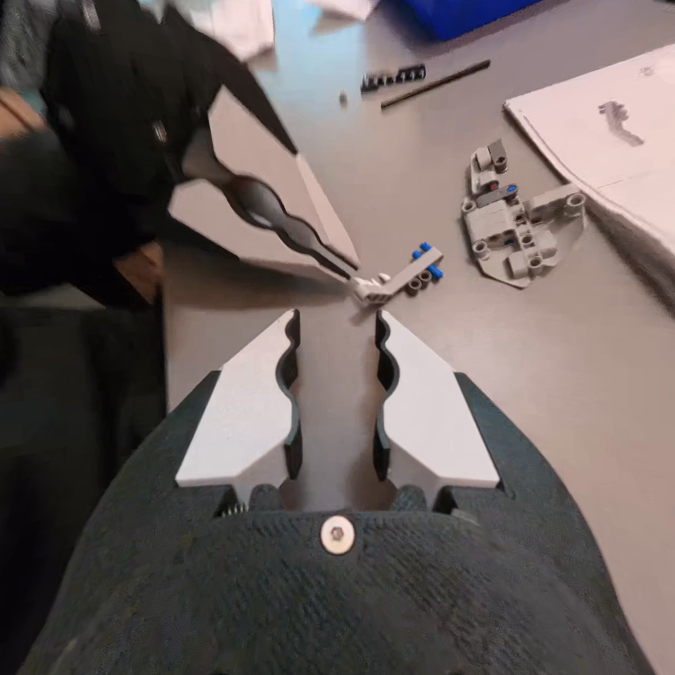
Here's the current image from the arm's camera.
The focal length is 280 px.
Work out how far the surface at (472,119) is from the camera's viewpoint. Measure in centimetres. Format: JSON
=> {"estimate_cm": 22.3}
Which of the surface at (114,246) or the surface at (196,421) is the shorter distance from the camera? Format: JSON
=> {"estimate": "surface at (196,421)"}
Give an estimate of the distance between the surface at (339,249) and the surface at (114,246). Measure in centimetres. Format: JSON
=> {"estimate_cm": 22.4}
Please give distance of the surface at (472,119) from the surface at (257,432). Measure in centimetres. Format: JSON
=> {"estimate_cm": 27.8}
